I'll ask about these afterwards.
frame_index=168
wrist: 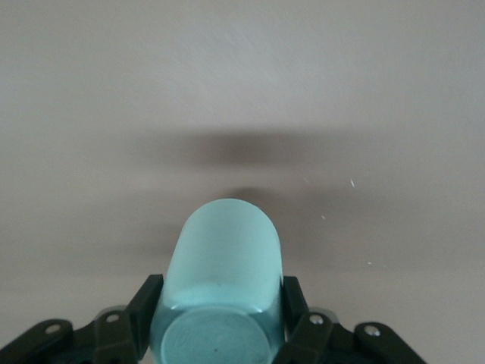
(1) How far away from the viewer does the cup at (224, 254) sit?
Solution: About 13.8 centimeters
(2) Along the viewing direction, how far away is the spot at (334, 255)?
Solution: About 27.0 centimeters
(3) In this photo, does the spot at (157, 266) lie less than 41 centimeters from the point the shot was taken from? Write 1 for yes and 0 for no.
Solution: 1
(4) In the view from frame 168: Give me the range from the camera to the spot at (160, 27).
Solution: About 22.4 centimeters
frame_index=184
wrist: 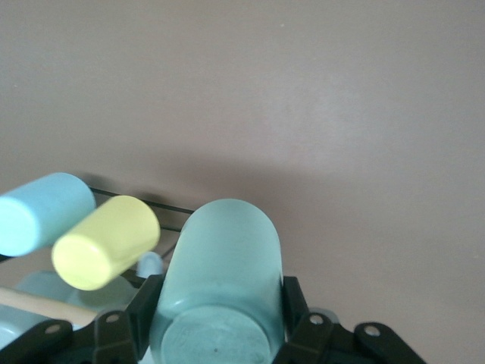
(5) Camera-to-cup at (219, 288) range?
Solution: About 12.0 centimeters
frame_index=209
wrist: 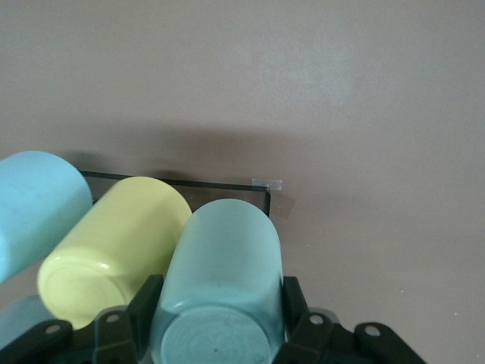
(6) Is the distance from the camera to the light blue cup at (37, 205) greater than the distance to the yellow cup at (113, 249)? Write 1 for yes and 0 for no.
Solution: 1
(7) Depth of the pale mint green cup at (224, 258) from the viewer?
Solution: About 13.5 centimeters
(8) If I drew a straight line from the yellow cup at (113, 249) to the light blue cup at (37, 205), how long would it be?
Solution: About 6.8 centimeters
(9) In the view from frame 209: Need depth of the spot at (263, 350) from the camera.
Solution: About 11.9 centimeters
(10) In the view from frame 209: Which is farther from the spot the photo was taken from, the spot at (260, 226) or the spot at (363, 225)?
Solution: The spot at (363, 225)
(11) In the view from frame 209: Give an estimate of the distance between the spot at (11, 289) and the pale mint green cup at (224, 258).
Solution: About 35.3 centimeters
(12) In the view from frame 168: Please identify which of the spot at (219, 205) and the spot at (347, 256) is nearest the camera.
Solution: The spot at (219, 205)
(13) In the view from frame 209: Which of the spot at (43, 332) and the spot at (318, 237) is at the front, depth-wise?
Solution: The spot at (43, 332)
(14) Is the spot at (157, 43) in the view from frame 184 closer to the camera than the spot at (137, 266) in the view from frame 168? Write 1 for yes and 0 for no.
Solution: 0
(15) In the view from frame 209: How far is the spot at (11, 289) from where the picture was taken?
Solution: About 34.6 centimeters
